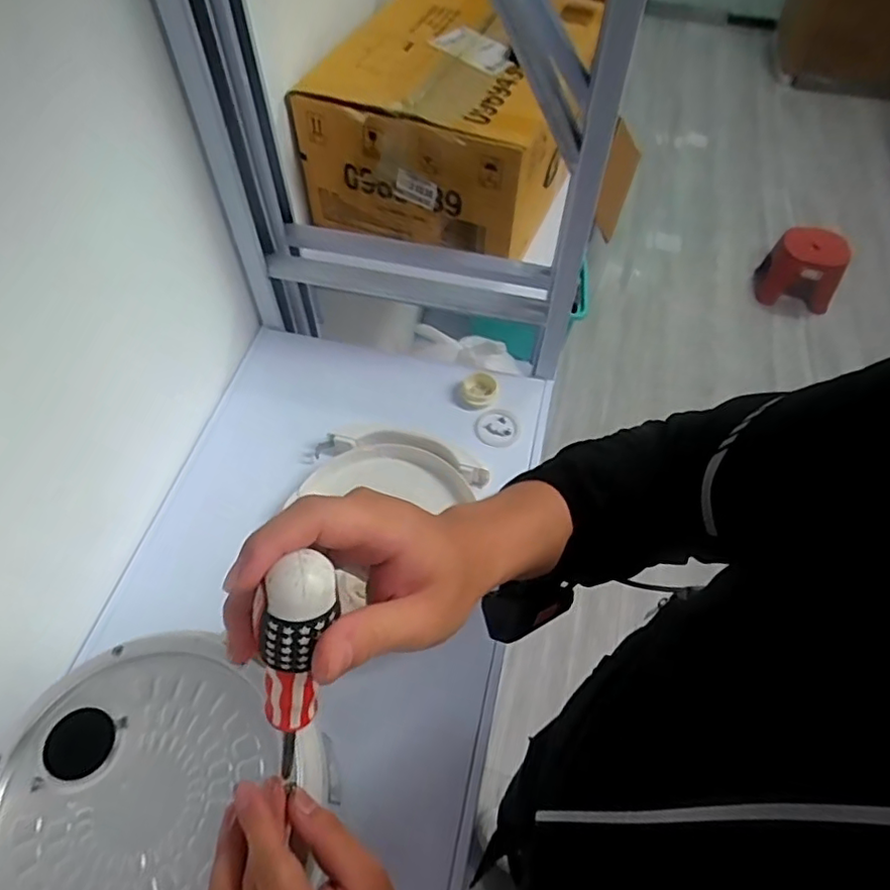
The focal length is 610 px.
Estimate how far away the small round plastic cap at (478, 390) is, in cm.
76.5
